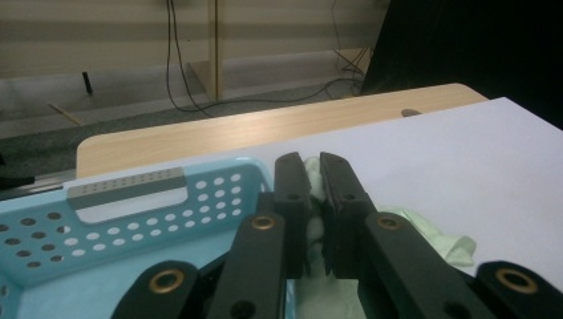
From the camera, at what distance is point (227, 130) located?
43.7 cm

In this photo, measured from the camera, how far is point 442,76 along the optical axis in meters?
1.325

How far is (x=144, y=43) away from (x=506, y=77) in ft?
4.638

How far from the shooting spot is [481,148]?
1.530 feet

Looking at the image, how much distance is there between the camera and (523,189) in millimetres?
403

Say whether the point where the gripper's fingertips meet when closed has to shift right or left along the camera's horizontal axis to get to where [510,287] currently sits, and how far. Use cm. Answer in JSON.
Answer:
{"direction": "right", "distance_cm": 3.3}

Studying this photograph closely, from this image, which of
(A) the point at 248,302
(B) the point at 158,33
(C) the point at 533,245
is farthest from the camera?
(B) the point at 158,33

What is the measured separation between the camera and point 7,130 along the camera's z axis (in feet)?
4.027

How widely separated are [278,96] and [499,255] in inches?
60.71

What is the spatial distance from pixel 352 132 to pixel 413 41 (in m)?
1.140

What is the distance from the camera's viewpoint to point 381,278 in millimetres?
60

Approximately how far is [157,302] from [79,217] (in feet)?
0.683

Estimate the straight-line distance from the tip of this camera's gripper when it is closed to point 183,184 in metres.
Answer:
0.148

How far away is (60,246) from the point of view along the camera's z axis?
0.724 feet

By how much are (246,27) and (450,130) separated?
3.906ft

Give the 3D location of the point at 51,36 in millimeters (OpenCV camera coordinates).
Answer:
(-860, -459, 1065)

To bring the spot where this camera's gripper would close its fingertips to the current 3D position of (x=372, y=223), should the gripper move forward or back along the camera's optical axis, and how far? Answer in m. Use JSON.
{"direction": "back", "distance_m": 0.043}

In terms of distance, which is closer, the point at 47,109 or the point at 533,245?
the point at 533,245

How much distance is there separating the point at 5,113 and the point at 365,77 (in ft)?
5.652

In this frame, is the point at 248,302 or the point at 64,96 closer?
the point at 248,302

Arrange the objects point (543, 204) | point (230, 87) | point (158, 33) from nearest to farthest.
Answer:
point (543, 204)
point (158, 33)
point (230, 87)

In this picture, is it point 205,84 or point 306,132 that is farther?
point 205,84

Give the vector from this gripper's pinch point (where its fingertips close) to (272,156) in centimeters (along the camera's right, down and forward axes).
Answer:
(-2.2, -1.2, 26.8)

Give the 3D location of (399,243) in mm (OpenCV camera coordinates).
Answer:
(26, 18, 63)

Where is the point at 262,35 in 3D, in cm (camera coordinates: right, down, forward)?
(-10.1, -63.9, 147.5)

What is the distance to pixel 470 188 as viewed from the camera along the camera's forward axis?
1.280ft

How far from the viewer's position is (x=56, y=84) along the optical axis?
149.5 centimetres
